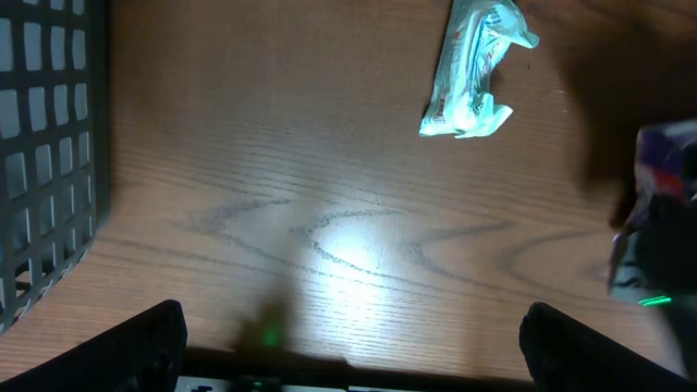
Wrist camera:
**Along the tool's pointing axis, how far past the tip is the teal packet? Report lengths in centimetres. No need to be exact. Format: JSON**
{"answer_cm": 20}

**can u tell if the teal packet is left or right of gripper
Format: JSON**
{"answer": "right"}

